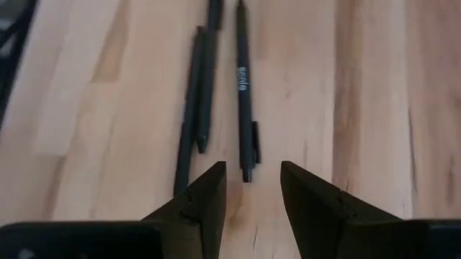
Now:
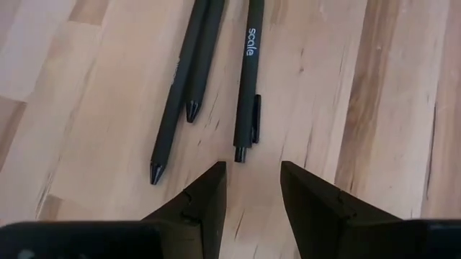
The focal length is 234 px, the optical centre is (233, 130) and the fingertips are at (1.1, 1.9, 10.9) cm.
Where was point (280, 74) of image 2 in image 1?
[271, 101]
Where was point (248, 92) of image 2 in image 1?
[246, 119]
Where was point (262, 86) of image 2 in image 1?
[257, 114]
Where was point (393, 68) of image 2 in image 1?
[367, 81]
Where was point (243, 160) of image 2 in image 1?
[250, 180]
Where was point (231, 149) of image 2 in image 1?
[238, 171]
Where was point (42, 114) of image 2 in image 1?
[79, 164]
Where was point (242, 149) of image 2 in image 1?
[248, 170]
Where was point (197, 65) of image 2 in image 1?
[201, 105]
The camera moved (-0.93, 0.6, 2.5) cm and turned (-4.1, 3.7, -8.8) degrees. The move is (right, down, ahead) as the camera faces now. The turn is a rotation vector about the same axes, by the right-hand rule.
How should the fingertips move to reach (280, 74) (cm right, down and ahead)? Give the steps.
Same point in image 1: (271, 101)
Lens distortion: small
Without the rotation = (271, 101) rotated by (4.1, -3.7, 8.8) degrees = (261, 89)
Shift in x = 261 − 280 = -19 px
Pixels from centre = 261 − 233 = 28 px
Depth = (focal length × move right − pixels from centre × move ahead) / shift = (234 × (-0.93) − 28 × 2.5) / (-19) = (-217.62 − 70) / (-19) = -287.62 / (-19) = 15.1 cm
Right of the camera = (x − centre x) × depth / focal length = (280 − 233) × 15.1 / 234 = 3.0 cm
Down from the camera = (y − centre y) × depth / focal length = (74 − 130) × 15.1 / 234 = -3.6 cm
From the fingertips = (right, down, depth) − fingertips = (3.0, -3.6, 15.1) − (1.1, 1.9, 10.9) = (1.9, -5.5, 4.2) cm
Would closing now pinch that exact spot? no
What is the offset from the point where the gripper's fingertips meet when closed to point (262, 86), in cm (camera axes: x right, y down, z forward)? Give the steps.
Same point in image 1: (257, 114)
Lens distortion: small
Without the rotation = (257, 114) rotated by (4.1, -3.7, 8.8) degrees = (245, 100)
Shift in x = 245 − 262 = -17 px
Pixels from centre = 245 − 233 = 12 px
Depth = (focal length × move right − pixels from centre × move ahead) / shift = (234 × (-0.93) − 12 × 2.5) / (-17) = (-217.62 − 30) / (-17) = -247.62 / (-17) = 14.6 cm
Right of the camera = (x − centre x) × depth / focal length = (262 − 233) × 14.6 / 234 = 1.8 cm
Down from the camera = (y − centre y) × depth / focal length = (86 − 130) × 14.6 / 234 = -2.7 cm
From the fingertips = (right, down, depth) − fingertips = (1.8, -2.7, 14.6) − (1.1, 1.9, 10.9) = (0.7, -4.6, 3.7) cm
Would closing now pinch that exact spot? no
